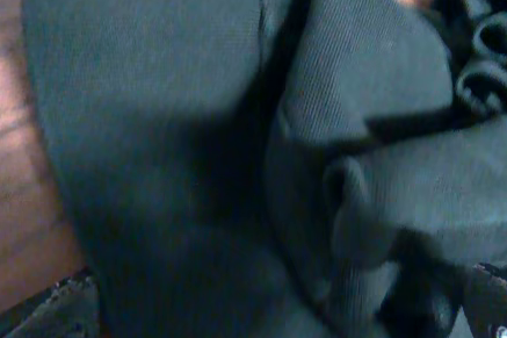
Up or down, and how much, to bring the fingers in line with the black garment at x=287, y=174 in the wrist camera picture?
up 0.7 inches
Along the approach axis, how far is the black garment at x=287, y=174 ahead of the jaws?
roughly 1.0 inches
